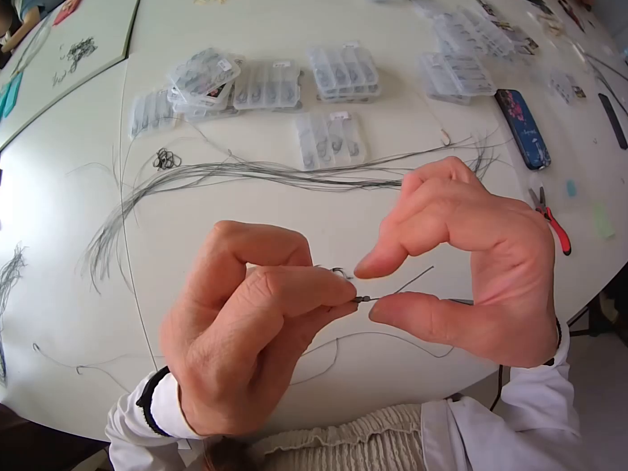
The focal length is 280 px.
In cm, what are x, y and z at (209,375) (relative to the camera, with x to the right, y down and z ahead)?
(-3.3, 4.4, 7.5)

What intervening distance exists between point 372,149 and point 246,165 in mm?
140

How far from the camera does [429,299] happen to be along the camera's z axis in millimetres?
96

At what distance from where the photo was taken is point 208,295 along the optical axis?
8.6 cm

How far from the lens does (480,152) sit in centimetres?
30.4

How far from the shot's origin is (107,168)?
28.9cm

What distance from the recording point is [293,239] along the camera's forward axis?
9.7 centimetres

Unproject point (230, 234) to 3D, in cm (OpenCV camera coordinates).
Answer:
(-2.7, 0.0, 8.8)

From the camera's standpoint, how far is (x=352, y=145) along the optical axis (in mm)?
292

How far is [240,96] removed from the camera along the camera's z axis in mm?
271

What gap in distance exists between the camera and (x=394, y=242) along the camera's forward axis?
9.9cm

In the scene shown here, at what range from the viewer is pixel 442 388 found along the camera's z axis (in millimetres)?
272

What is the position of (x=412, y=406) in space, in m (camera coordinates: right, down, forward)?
(0.101, 0.175, 0.230)

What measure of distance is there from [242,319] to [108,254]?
11.96 inches
